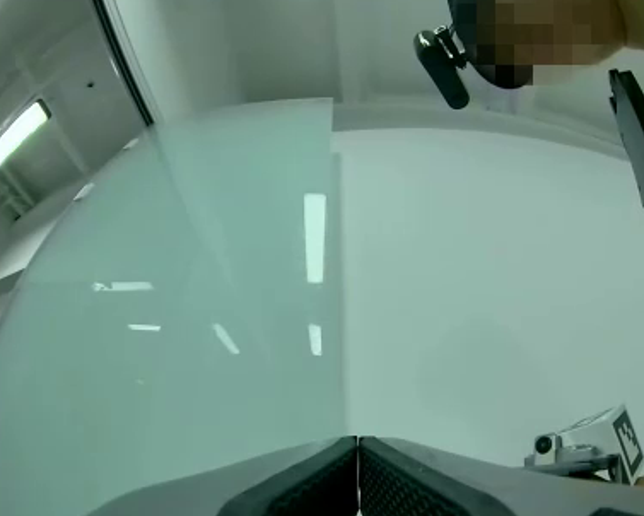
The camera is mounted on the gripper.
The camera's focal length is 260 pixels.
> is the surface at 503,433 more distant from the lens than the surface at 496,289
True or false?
false
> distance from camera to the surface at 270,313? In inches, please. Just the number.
23
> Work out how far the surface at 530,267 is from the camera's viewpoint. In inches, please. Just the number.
26
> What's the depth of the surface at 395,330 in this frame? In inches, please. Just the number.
23
